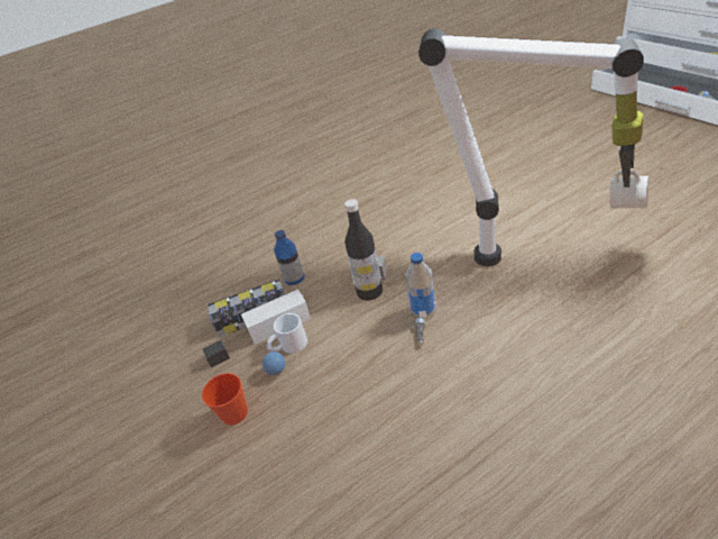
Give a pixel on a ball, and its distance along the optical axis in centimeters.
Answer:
[274,363], 126.7 centimeters

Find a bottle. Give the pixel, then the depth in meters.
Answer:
(361, 255), 1.339 meters

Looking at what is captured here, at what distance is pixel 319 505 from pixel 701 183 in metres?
1.442

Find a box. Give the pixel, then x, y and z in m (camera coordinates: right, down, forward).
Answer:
(240, 304), at (-0.321, 0.096, 1.417)

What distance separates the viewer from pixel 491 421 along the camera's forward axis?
3.641 ft

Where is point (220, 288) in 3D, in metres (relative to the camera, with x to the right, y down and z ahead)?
(-0.422, 0.056, 1.594)

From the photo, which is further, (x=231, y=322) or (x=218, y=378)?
(x=231, y=322)

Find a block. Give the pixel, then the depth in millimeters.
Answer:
(270, 312), 1376 millimeters

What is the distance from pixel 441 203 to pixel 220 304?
2.568 ft

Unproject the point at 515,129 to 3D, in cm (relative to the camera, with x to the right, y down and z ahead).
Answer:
(60.3, -53.8, 201.5)

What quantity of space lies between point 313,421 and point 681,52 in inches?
71.89

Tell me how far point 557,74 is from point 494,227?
50.81 inches

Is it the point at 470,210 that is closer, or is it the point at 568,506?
the point at 568,506

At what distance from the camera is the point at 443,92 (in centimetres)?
117.0

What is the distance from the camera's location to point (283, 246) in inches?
57.67

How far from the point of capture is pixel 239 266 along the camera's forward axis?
1657mm

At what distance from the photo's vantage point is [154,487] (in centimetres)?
112.5

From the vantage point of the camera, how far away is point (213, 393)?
1213 mm

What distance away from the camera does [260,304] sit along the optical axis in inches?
55.73

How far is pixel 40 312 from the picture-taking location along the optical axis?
1.650 metres

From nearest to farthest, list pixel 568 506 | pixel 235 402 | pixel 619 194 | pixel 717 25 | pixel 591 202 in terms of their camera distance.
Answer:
pixel 568 506 → pixel 235 402 → pixel 619 194 → pixel 591 202 → pixel 717 25
